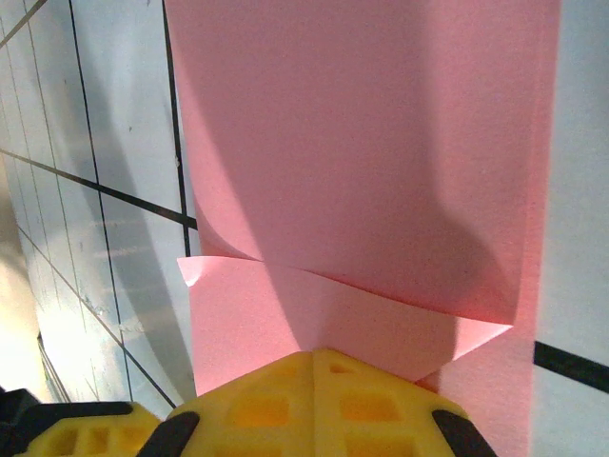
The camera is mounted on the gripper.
From where the picture was taken, the spot at (x=310, y=79) is about 8 centimeters away.
The distance between the lens and the spot at (x=350, y=298) is 8 centimeters.
Weighing the spot at (x=241, y=271) against the spot at (x=61, y=60) for camera distance, the nearer is the spot at (x=241, y=271).
The photo places the spot at (x=245, y=259) at a depth of 11 centimeters.
The range from the camera to the spot at (x=272, y=45) is 8 centimeters.
Measured from the camera, the spot at (x=525, y=250) is 6 centimeters away.
The distance separating the spot at (x=241, y=271) and the spot at (x=272, y=45) is roughly 6 centimeters.
